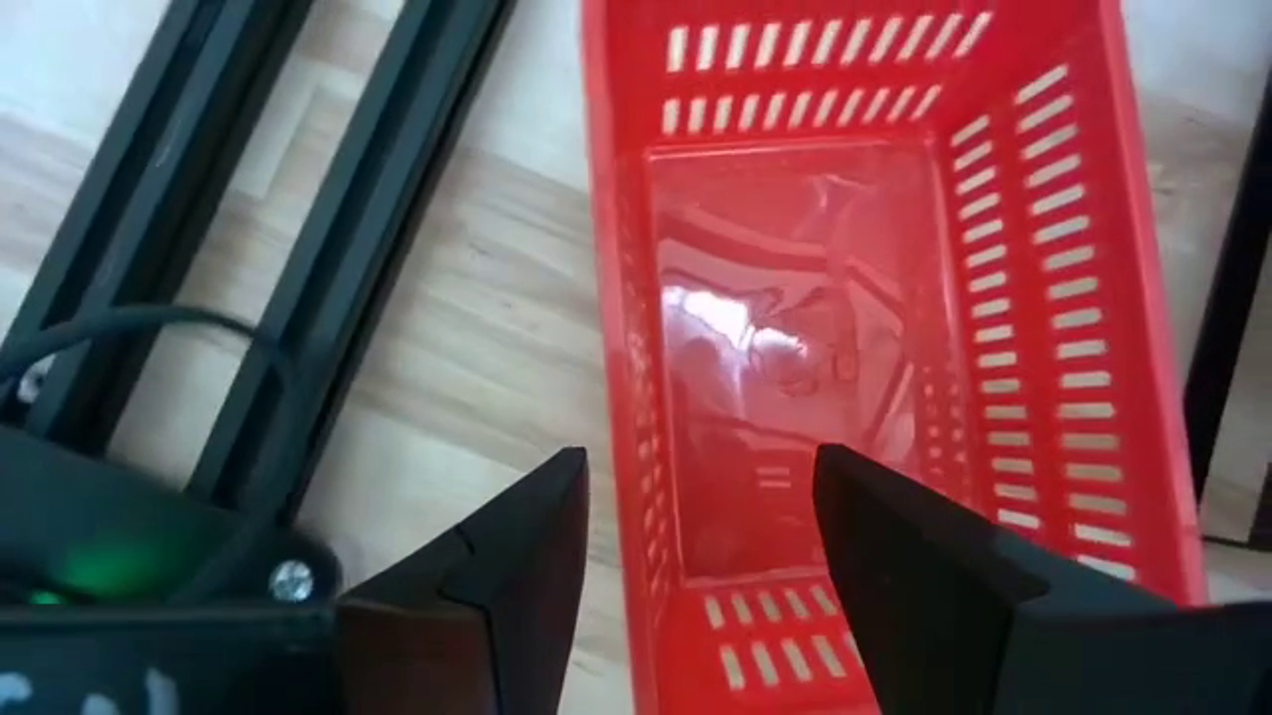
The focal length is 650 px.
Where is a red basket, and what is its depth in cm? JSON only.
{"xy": [881, 281], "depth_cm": 18.9}
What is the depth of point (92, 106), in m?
0.181
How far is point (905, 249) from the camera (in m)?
0.189
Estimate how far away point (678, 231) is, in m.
0.186
